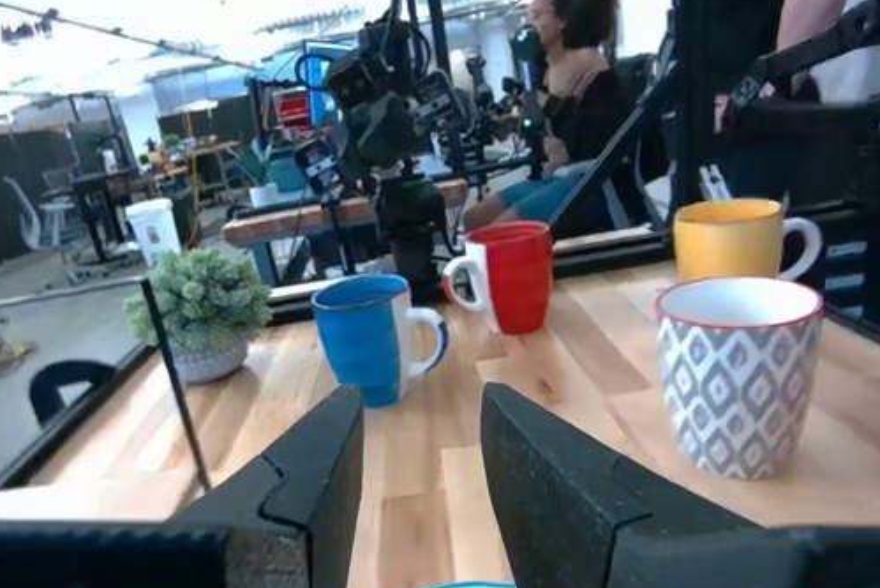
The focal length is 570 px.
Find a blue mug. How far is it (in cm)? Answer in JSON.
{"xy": [367, 320], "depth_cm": 47.1}
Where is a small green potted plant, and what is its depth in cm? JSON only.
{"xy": [210, 294], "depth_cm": 59.3}
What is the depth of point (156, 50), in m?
4.75
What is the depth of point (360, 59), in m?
0.57
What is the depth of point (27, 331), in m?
4.38
